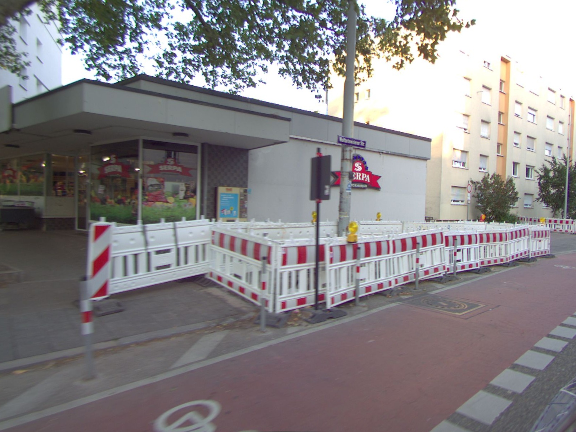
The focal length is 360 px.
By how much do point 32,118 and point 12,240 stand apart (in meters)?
3.58

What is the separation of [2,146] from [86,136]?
15.1 ft

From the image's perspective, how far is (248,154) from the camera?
10.5 m

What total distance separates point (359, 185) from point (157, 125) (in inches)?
306

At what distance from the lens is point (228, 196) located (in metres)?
9.83

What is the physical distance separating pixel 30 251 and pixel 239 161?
551 cm

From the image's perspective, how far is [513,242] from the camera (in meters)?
11.3

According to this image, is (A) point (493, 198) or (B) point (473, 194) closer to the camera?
(A) point (493, 198)

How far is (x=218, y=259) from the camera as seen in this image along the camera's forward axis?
6.46 meters

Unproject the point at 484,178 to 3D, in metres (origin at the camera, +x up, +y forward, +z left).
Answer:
(2.87, 28.09, -15.37)

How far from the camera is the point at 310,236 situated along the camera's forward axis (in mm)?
8655

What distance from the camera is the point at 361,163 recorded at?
13150 mm

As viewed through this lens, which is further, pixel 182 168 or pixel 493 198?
pixel 493 198

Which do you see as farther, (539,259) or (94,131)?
(539,259)

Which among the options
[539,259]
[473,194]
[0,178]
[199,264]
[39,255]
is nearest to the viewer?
[199,264]

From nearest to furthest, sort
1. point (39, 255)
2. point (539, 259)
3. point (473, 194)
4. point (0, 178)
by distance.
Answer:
point (39, 255), point (539, 259), point (0, 178), point (473, 194)

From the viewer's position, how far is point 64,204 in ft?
41.4

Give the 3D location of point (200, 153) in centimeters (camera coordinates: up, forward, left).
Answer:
(163, 961, 237)

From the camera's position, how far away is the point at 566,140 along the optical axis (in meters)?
41.1

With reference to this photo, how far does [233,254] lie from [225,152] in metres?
4.68

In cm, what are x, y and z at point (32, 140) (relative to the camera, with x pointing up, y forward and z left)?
(212, 1041, 749)

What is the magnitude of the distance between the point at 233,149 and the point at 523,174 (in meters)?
34.2

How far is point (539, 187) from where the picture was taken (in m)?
36.8
